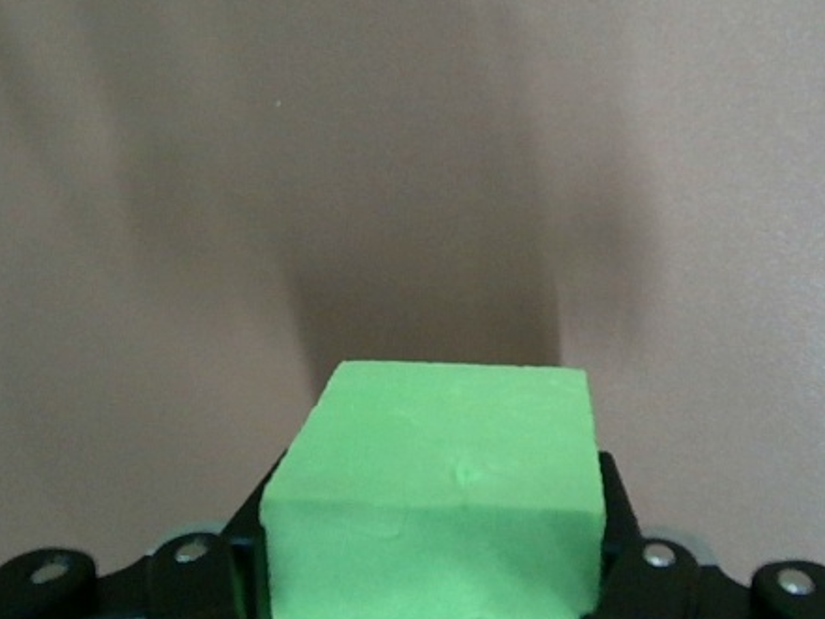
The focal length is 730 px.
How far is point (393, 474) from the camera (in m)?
0.13
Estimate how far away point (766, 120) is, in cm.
17.8
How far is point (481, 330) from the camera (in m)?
0.20
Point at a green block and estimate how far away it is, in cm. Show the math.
Pixel: (433, 511)
Edge pixels: (262, 518), (603, 518)
Apparent size = 603 - 262 = 341 px
Actual size ≈ 5.7 cm
Depth = focal length * actual size / apparent size = 730 * 5.7 / 341 = 12.2 cm
